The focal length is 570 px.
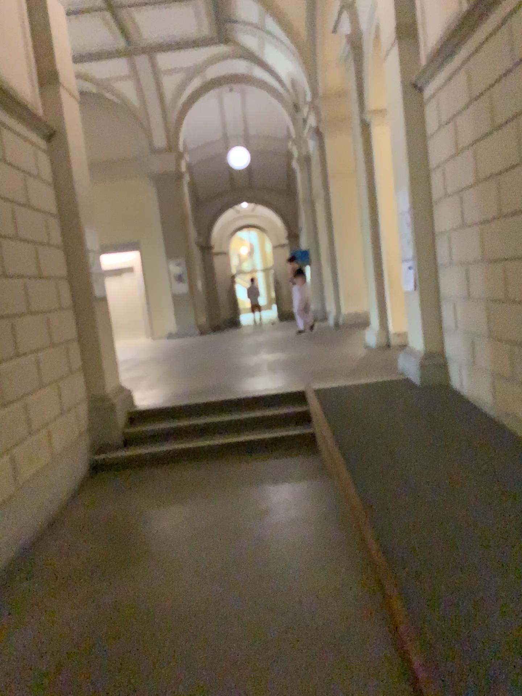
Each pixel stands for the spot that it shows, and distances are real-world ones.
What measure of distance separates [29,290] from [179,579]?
246 cm

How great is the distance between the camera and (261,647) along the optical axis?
2.35m

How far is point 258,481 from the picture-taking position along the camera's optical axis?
434 cm

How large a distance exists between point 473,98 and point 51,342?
366 centimetres

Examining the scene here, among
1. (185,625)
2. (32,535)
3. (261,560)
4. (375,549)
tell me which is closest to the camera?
(185,625)

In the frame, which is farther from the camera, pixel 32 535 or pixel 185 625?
pixel 32 535

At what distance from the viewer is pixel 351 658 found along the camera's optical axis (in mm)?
2217

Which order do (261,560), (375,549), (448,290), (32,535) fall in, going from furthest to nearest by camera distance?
1. (448,290)
2. (32,535)
3. (261,560)
4. (375,549)

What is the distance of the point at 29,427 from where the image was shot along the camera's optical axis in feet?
13.1

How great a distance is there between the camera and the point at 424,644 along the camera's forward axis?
2152mm

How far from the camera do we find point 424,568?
8.54 ft

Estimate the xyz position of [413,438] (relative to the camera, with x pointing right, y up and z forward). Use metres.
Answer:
(1.10, -0.67, 4.15)

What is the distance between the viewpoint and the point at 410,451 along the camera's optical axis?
3908 mm

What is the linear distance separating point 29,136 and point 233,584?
12.0 ft

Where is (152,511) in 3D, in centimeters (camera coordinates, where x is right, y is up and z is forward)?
(-77, -116, 399)

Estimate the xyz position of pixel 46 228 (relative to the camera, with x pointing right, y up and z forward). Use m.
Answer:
(-1.79, 0.97, 4.71)

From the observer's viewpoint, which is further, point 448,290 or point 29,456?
point 448,290

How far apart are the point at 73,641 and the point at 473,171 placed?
3820 mm

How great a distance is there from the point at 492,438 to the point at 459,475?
642mm

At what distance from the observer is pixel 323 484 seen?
412 cm

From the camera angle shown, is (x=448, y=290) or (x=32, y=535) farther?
(x=448, y=290)

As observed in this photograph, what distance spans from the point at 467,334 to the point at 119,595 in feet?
10.6

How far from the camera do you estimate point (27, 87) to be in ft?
14.3
